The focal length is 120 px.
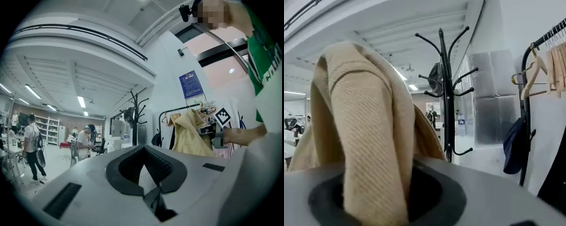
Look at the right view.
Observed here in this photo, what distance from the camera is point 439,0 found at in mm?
943

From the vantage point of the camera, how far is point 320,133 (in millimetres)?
79

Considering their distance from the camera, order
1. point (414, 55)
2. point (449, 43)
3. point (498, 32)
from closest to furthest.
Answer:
1. point (498, 32)
2. point (449, 43)
3. point (414, 55)

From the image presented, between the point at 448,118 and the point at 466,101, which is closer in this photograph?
the point at 448,118

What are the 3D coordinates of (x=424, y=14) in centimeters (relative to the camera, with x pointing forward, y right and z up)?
(142.6, 6.7, 137.9)

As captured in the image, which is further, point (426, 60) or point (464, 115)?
point (426, 60)

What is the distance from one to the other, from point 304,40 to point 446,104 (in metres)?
2.117

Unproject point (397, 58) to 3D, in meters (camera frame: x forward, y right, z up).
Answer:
(2.792, -0.660, 1.361)

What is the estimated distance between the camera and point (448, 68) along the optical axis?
2.098ft

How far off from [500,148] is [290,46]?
3060mm

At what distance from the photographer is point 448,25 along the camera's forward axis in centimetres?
173.9

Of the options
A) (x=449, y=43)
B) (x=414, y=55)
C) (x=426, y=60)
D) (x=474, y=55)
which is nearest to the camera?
(x=474, y=55)

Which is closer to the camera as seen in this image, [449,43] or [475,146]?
[475,146]

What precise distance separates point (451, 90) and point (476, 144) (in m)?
0.469

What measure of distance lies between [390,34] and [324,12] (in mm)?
1143

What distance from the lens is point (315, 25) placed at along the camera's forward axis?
3.160 ft

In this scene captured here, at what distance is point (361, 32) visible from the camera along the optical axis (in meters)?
1.531

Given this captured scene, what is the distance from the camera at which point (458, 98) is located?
1571mm

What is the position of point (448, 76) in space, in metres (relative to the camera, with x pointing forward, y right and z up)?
(0.642, 0.131, 0.191)

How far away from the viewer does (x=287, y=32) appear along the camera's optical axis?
3.116 ft

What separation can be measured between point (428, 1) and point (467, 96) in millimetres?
1005

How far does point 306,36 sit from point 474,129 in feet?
7.775

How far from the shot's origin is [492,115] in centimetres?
85.6
